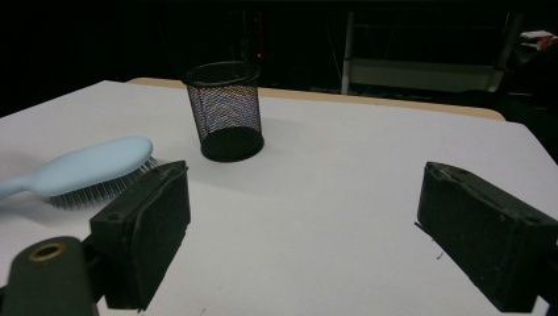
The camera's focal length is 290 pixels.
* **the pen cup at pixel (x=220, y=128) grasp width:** 3 inches
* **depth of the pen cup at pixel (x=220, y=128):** 13 inches
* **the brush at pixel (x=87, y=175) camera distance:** 11 inches
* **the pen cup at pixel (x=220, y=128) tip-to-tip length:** 5 inches
